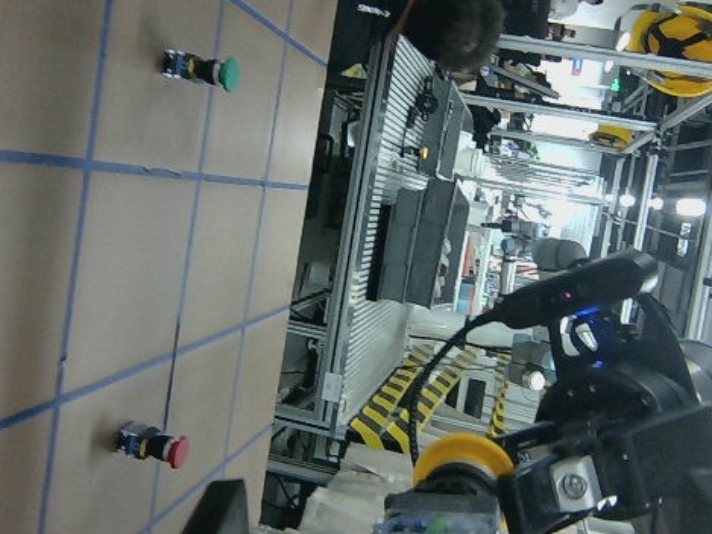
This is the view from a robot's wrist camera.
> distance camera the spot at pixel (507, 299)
Approximately 15.8 inches
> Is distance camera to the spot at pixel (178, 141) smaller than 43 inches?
Yes
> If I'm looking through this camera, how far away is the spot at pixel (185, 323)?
Approximately 38.2 inches
